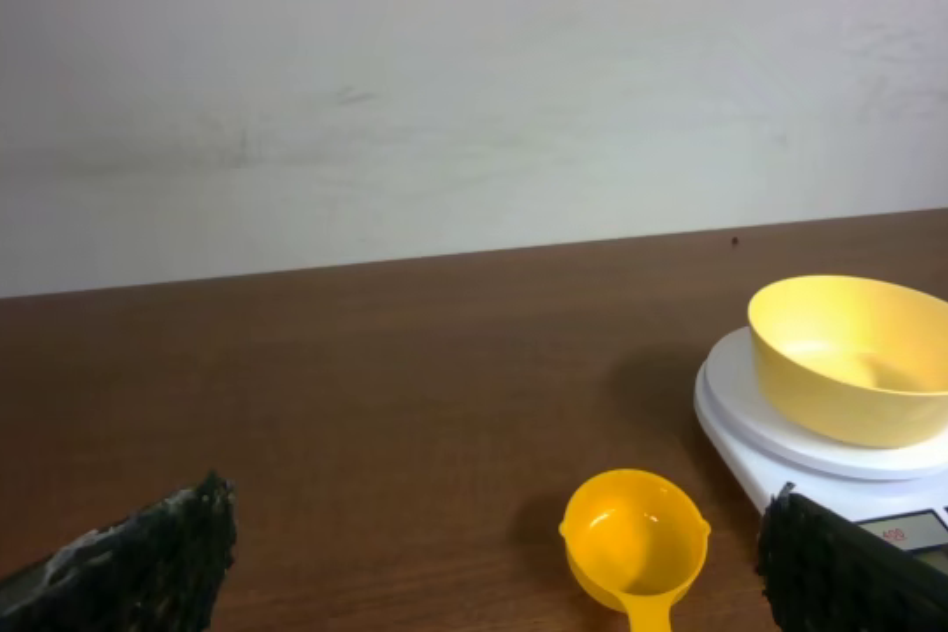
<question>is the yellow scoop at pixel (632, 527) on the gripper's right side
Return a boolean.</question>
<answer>true</answer>
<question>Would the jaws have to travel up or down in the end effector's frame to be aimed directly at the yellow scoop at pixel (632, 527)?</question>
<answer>down</answer>
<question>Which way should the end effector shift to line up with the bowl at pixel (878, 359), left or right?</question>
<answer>right</answer>
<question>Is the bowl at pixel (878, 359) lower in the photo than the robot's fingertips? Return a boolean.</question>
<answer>false</answer>
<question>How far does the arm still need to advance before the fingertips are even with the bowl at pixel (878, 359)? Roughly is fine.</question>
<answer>0.23 meters</answer>
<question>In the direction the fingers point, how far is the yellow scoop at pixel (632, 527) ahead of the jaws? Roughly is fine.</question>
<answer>0.14 meters</answer>
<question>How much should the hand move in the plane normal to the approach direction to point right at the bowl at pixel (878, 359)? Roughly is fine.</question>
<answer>0.23 meters right; 0.10 meters down</answer>
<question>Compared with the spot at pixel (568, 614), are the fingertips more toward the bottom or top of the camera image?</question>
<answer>top</answer>
